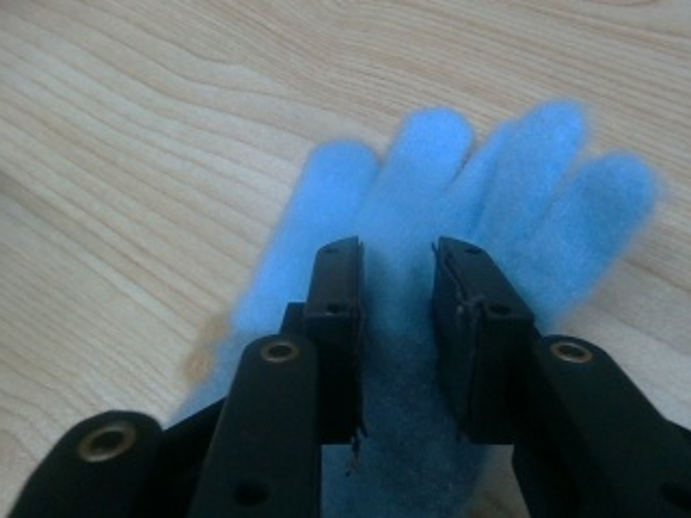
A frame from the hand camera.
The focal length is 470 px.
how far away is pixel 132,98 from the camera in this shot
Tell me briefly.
Depth: 6.1 inches.

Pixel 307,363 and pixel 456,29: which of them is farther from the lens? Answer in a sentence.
Pixel 456,29 is more distant.

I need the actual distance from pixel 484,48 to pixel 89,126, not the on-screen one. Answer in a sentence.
The distance is about 5.1 inches.

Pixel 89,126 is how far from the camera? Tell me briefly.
6.0 inches from the camera.

